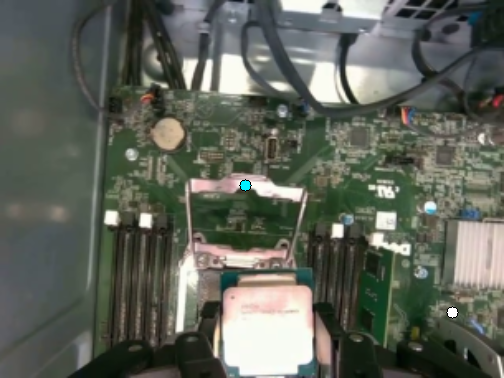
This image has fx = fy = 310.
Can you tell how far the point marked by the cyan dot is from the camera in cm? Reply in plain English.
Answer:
The camera is separated from the point marked by the cyan dot by 20.2 cm.
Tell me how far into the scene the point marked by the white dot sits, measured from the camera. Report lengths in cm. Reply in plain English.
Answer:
The camera sees the point marked by the white dot at a depth of 20.7 cm.
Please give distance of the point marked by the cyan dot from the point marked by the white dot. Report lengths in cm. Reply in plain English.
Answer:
Measured point to point, the point marked by the cyan dot and the point marked by the white dot are 16.2 cm apart.
